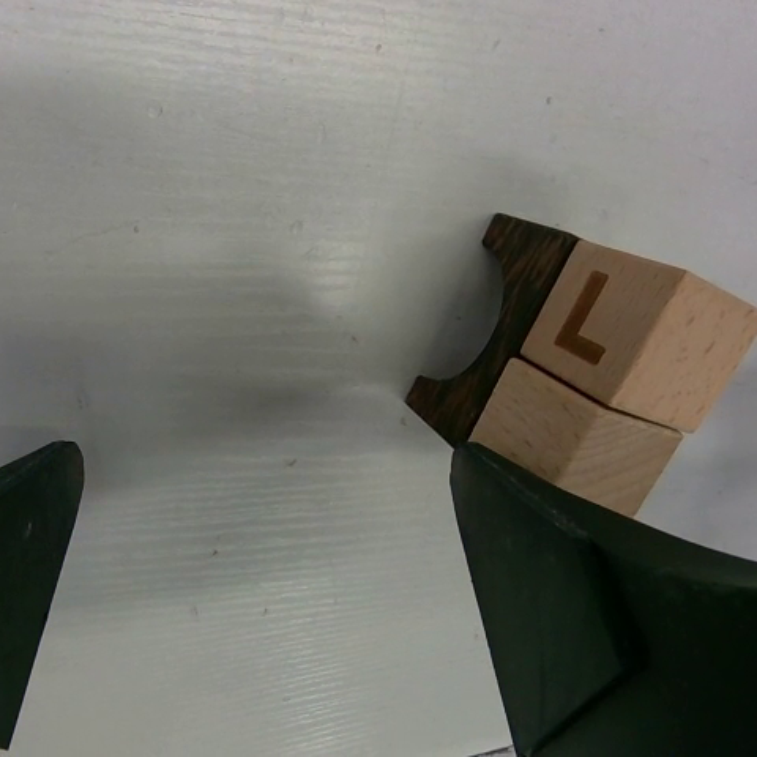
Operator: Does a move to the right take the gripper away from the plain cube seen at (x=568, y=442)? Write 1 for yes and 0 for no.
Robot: 0
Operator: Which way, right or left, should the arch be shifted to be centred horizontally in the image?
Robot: Left
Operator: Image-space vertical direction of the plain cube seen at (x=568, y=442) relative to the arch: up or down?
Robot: Down
